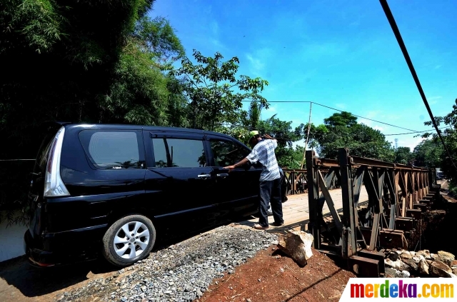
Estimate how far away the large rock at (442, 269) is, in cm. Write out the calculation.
Opposite edges: (429, 270), (451, 270)
Actual span ~ 35.9 cm
Span in the image = 451 - 429 = 22 px
Focal length ~ 250 px
Depth = focal length * actual span / span in the image = 250 * 35.9 / 22 = 408.0 cm
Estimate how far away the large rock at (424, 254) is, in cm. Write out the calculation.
Opposite edges: (415, 254), (430, 254)
Actual span ~ 33.7 cm
Span in the image = 430 - 415 = 15 px
Depth = focal length * actual span / span in the image = 250 * 33.7 / 15 = 561.7 cm
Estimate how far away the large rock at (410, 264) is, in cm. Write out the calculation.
Opposite edges: (403, 258), (417, 270)
Actual span ~ 33.9 cm
Span in the image = sqrt((417 - 403)**2 + (270 - 258)**2) = 18 px
Depth = focal length * actual span / span in the image = 250 * 33.9 / 18 = 470.8 cm
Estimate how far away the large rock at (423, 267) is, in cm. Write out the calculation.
Opposite edges: (423, 259), (423, 274)
Actual span ~ 26.3 cm
Span in the image = 274 - 259 = 15 px
Depth = focal length * actual span / span in the image = 250 * 26.3 / 15 = 438.3 cm
